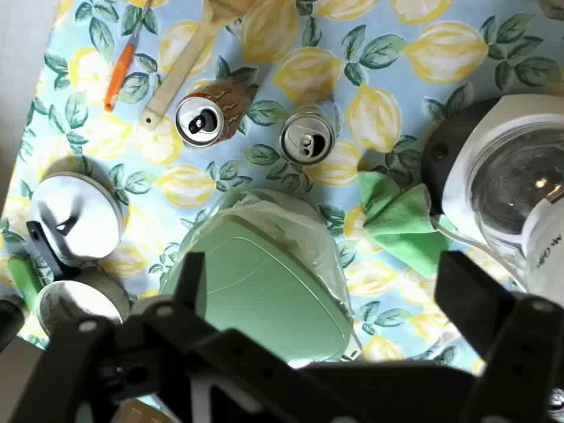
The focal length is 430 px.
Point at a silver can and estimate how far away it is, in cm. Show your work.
Location: (306, 136)
Edge pixels: (286, 158), (326, 118)
Apparent span = √((326 − 286)² + (158 − 118)²) = 57 px
Actual span ≈ 5.7 cm
Distance from the camera = focal length × actual span / apparent span = 430 × 5.7 / 57 = 43.0 cm
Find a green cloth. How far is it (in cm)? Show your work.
Location: (398, 225)
Edge pixels: (359, 187), (448, 246)
Apparent span = √((448 − 359)² + (246 − 187)²) = 107 px
Actual span ≈ 14.7 cm
Distance from the camera = focal length × actual span / apparent span = 430 × 14.7 / 107 = 59.1 cm
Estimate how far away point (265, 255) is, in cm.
42.3
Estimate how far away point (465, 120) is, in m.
0.520
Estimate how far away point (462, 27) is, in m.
0.503
